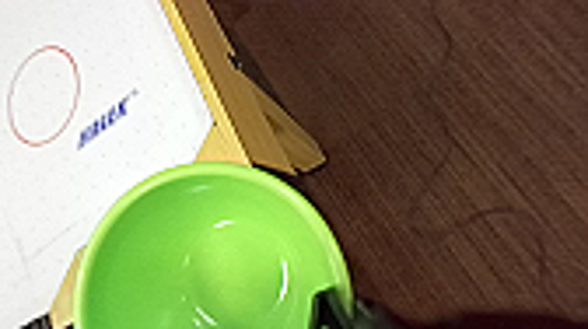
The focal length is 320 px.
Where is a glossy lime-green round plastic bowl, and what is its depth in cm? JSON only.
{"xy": [211, 257], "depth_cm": 19.5}
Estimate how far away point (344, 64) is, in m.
1.049
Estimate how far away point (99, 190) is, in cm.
32.7
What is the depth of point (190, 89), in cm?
29.9
